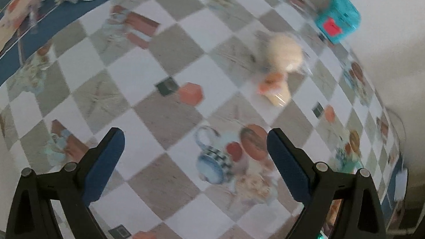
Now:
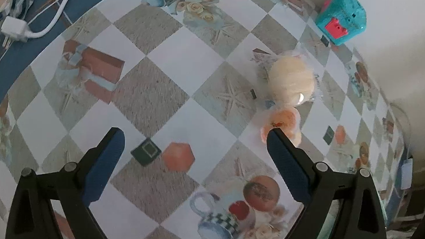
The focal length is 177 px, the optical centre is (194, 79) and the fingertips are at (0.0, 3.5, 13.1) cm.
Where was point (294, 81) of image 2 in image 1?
[285, 50]
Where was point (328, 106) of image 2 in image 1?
[318, 86]
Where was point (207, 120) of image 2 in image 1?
[216, 71]
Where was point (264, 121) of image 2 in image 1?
[260, 80]
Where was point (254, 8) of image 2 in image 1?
[262, 3]
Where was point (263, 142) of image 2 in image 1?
[258, 97]
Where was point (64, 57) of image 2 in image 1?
[111, 15]
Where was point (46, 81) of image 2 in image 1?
[93, 31]
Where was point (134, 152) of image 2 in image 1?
[158, 85]
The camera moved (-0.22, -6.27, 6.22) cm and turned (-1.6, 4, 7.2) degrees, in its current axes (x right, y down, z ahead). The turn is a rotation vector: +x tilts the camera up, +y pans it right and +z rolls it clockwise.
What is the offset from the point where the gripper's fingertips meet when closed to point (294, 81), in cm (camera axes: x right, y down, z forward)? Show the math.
Same point in image 1: (285, 50)
Lens distortion: too large to triangulate
Depth by eye ~ 16.6 cm
Right of the camera ~ 10.6 cm
Down from the camera ~ 0.2 cm
From the fingertips = (right, down, depth) - fingertips = (10.6, 0.2, 16.6) - (0.0, 3.5, 13.1) = (10.6, -3.3, 3.5) cm
Between the fingers? no
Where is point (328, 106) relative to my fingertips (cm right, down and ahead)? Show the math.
Same point in image 1: (318, 86)
Lens distortion: too large to triangulate
Depth by eye ~ 21.2 cm
Right of the camera ~ 20.5 cm
Down from the camera ~ 4.1 cm
From the fingertips = (right, down, depth) - fingertips = (20.5, 4.1, 21.2) - (0.0, 3.5, 13.1) = (20.5, 0.6, 8.1) cm
Between the fingers? no
